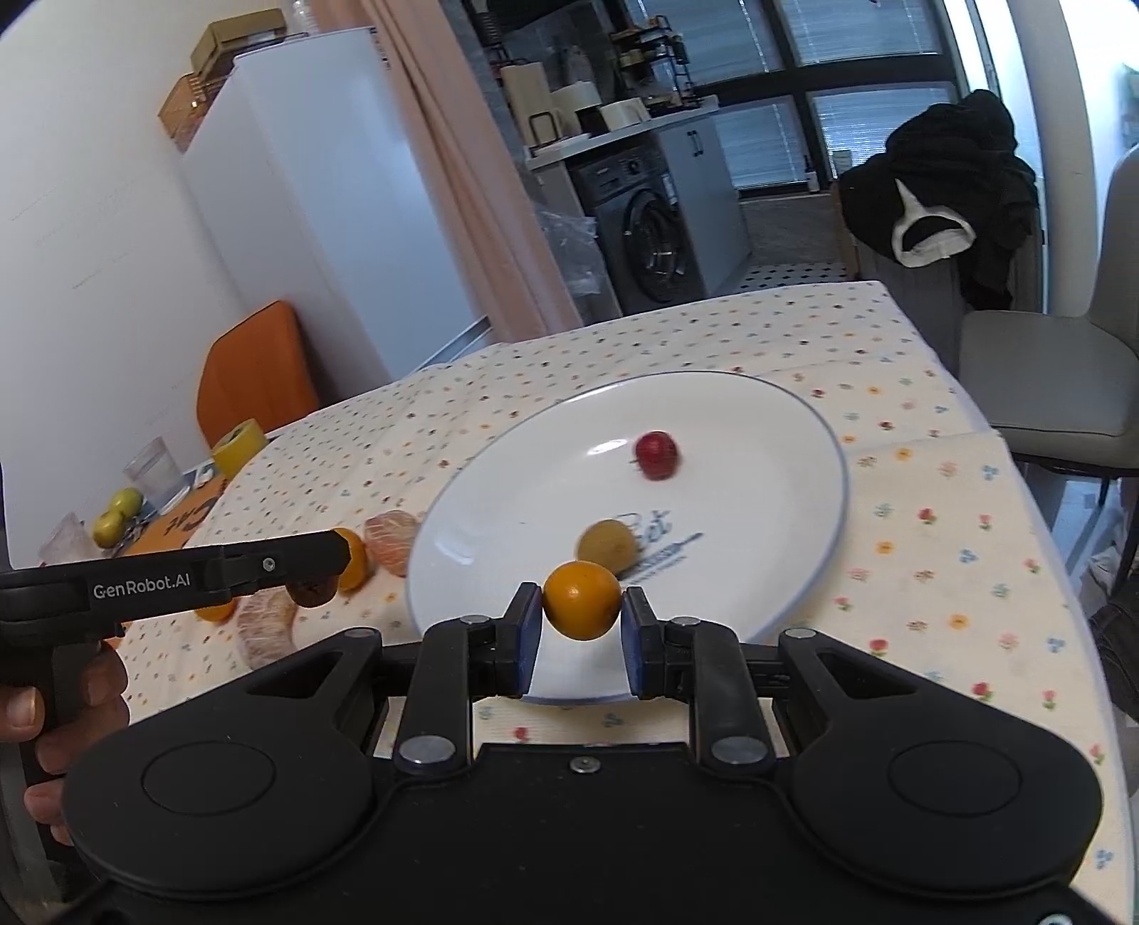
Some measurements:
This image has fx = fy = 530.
> width of the dark red fruit at (658,457) less than 5.4 cm?
(A) No (B) Yes
B
> What depth direction, closer to the camera or farther from it, takes the orange fruit at (579,592) to the dark red fruit at (658,457)?
(A) closer (B) farther
B
